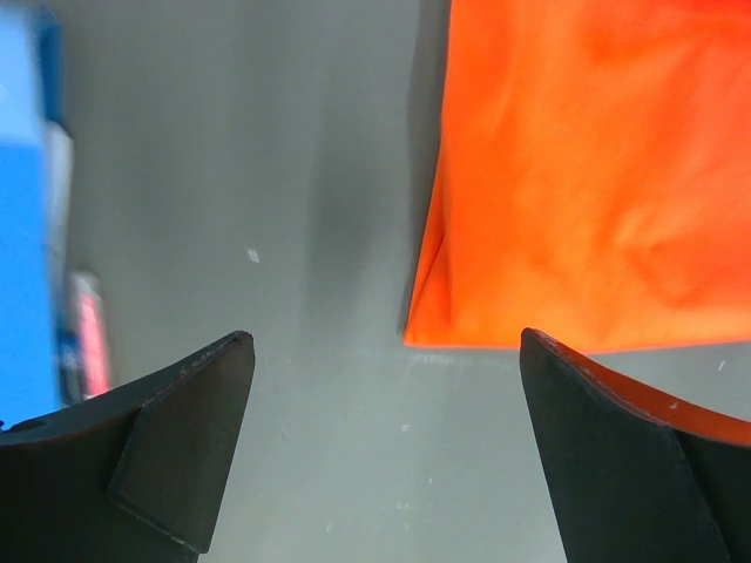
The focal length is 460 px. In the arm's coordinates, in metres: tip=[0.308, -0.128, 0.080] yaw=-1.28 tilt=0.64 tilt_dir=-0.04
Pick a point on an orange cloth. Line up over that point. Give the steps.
Orange cloth: pixel (590, 214)
Where the gripper would land: (352, 287)
Gap right in the picture ≈ 0.106 m
Gap up in the picture ≈ 0.032 m
Picture right, in the arm's axes = (cos(yaw), sin(yaw)) = (cos(-1.28), sin(-1.28)) = (0.287, -0.958)
Picture up, in the arm's axes = (-sin(yaw), cos(yaw)) = (0.958, 0.287)
Move = gap right × picture right + gap up × picture up = 0.106 × (0.287, -0.958) + 0.032 × (0.958, 0.287) = (0.061, -0.092) m
Goal = tip + move = (0.308, -0.128) + (0.061, -0.092) = (0.369, -0.220) m
Distance to move = √(0.061² + (-0.092)²) = 0.110 m
Lined up before moving (within 0.02 m)? 0.110 ≥ 0.02, so no
